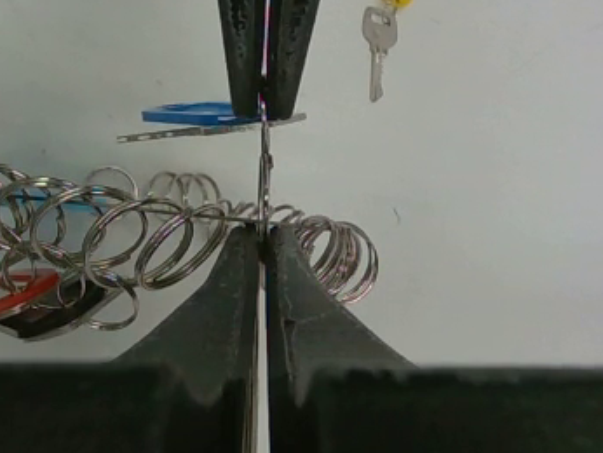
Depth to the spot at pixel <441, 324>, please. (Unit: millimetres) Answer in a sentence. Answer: In camera coordinates, the spot at pixel <441, 324> has a depth of 410 millimeters.
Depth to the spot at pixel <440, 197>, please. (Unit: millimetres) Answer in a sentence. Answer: In camera coordinates, the spot at pixel <440, 197> has a depth of 408 millimeters.
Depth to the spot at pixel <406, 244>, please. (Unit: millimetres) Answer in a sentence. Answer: In camera coordinates, the spot at pixel <406, 244> has a depth of 391 millimeters.
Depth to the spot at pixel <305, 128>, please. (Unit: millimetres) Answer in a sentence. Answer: In camera coordinates, the spot at pixel <305, 128> has a depth of 345 millimeters.
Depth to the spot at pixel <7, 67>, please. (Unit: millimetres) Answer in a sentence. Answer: In camera coordinates, the spot at pixel <7, 67> has a depth of 252 millimeters.
